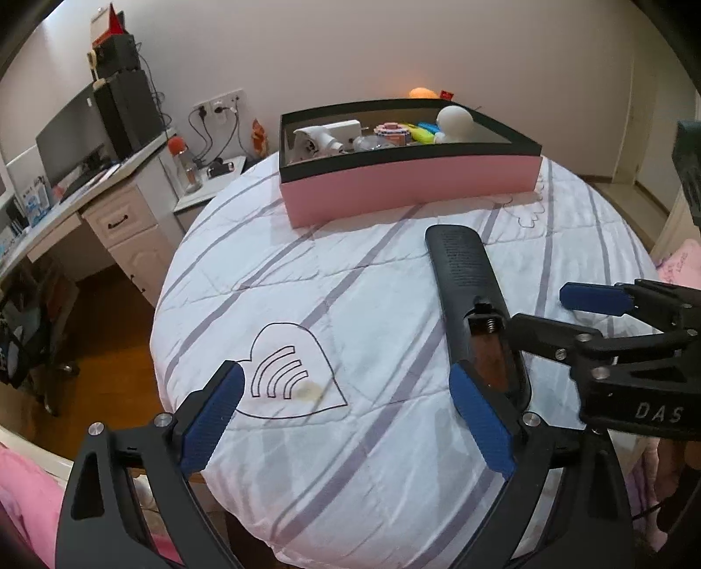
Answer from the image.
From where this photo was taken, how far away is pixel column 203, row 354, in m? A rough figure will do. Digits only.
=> 0.15
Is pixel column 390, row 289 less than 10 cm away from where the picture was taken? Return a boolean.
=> false
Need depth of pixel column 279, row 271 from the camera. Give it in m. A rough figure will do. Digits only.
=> 0.20
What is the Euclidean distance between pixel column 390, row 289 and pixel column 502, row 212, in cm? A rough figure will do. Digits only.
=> 15
